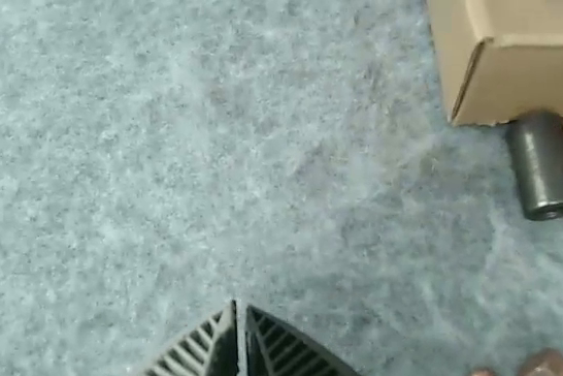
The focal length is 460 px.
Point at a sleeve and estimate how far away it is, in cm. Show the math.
Pixel: (543, 166)
Endpoints: (530, 112), (554, 218)
Size in pixels = sqrt((554 - 530)^2 + (218 - 112)^2) = 109 px
Physical size: about 3.6 cm
Distance = focal length * physical size / size in pixels = 460 * 3.6 / 109 = 15.2 cm
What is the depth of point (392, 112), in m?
0.175
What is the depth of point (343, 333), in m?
0.153
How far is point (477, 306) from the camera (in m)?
0.150
